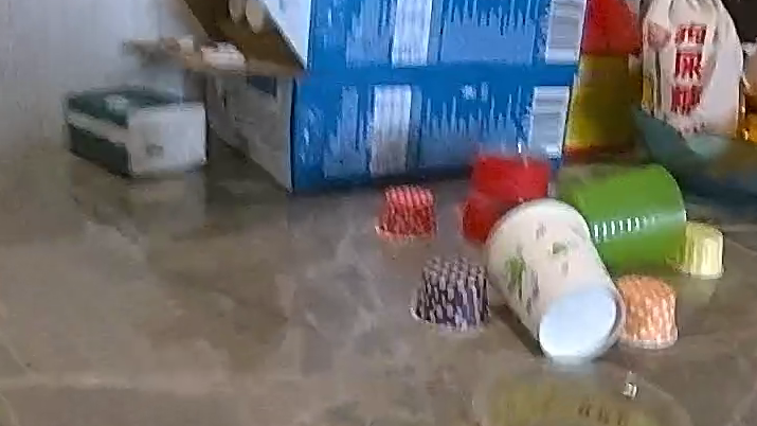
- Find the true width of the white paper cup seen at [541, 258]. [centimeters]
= 5.9
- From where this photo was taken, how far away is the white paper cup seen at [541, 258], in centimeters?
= 44.8
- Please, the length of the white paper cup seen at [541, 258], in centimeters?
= 10.1
